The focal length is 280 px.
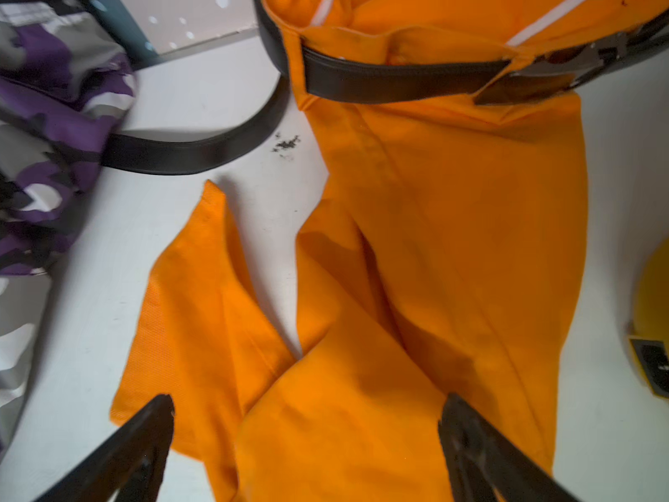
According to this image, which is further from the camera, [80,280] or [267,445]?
[80,280]

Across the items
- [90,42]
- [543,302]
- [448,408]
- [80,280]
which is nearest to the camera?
[448,408]

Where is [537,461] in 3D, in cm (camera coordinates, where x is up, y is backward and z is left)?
(-9.6, -15.0, -9.8)

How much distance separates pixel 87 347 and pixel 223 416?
16.4 cm

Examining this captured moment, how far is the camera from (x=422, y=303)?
0.181m

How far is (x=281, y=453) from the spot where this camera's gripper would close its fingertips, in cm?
10.5

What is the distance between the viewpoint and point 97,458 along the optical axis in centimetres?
6.2

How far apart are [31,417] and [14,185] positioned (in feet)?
0.673

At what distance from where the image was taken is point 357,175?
22.1 cm

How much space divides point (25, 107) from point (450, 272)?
0.395 metres

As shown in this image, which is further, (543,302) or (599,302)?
(599,302)

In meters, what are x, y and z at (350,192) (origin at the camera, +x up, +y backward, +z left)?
(0.043, -0.220, -0.011)

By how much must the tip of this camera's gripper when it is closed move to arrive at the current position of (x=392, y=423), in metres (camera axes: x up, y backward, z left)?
(-0.032, -0.053, -0.038)

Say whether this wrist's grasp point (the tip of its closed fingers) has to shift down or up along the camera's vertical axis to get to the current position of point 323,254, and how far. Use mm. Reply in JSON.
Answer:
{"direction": "up", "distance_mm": 47}

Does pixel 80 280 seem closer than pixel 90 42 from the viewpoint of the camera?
Yes

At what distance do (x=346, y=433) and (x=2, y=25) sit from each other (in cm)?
47.0

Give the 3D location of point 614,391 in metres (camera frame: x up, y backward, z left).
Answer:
(-0.084, -0.201, -0.179)

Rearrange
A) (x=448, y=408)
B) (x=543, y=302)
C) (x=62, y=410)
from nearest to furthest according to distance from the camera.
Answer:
1. (x=448, y=408)
2. (x=543, y=302)
3. (x=62, y=410)

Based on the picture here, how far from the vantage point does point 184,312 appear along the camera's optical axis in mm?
229

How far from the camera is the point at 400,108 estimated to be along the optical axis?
234mm

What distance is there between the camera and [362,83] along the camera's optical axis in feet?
0.616

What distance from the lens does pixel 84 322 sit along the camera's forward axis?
10.17 inches

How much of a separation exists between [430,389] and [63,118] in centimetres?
38.9

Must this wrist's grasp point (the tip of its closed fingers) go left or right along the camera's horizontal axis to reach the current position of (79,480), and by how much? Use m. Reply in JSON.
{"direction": "left", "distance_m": 0.046}

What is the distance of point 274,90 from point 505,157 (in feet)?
0.718

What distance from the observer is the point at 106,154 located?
29.7 cm

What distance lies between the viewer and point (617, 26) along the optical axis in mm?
206
